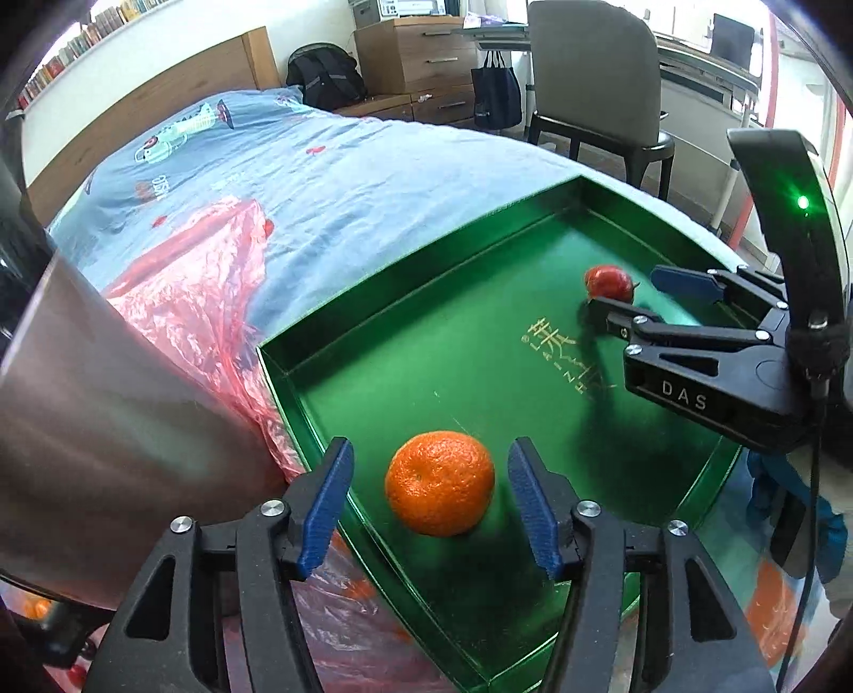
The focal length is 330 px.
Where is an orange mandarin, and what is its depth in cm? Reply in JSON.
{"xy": [440, 483], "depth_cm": 12.0}
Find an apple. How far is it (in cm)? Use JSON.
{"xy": [608, 280], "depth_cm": 17.4}
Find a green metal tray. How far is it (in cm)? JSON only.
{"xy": [427, 277], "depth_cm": 23.0}
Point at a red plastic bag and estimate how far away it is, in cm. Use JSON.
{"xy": [202, 299], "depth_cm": 24.1}
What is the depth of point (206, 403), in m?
0.134
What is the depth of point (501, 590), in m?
0.124
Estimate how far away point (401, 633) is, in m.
0.113
